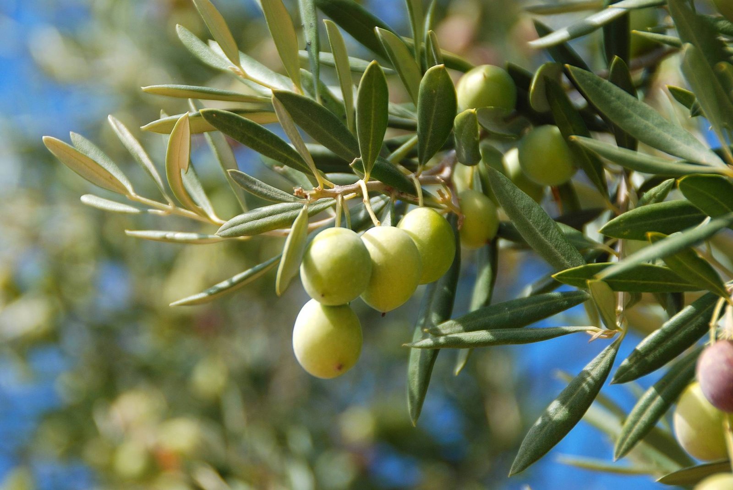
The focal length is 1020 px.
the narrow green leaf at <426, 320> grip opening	1 centimeter.
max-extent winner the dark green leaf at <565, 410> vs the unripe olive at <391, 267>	The dark green leaf.
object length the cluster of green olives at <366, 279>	5 centimeters.
